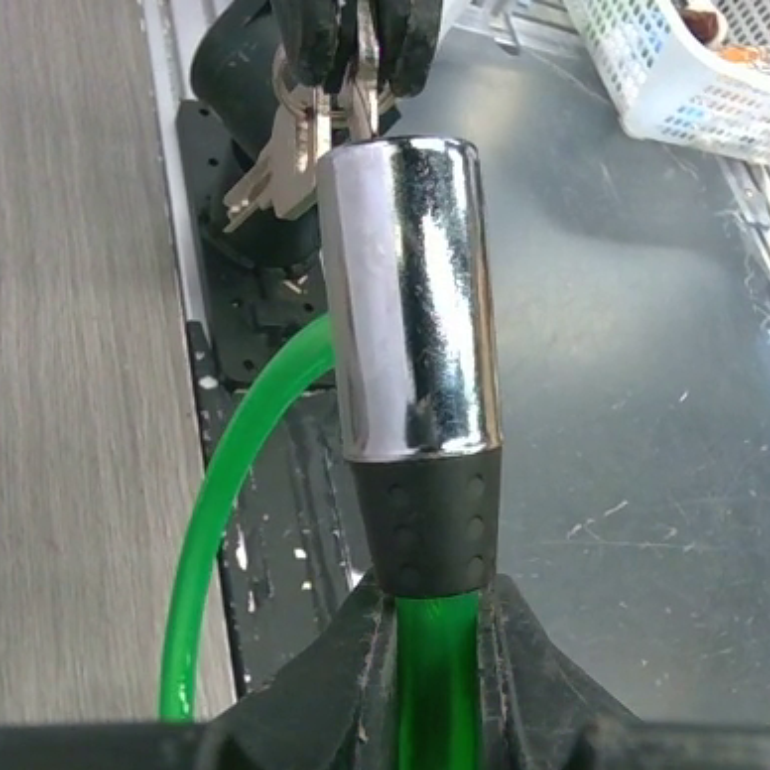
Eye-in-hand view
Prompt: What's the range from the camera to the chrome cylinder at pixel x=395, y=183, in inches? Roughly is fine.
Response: It's roughly 4 inches from the lens.

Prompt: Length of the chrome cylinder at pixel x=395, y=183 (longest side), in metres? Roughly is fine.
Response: 0.04 metres, roughly.

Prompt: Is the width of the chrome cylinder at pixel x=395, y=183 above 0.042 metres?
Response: no

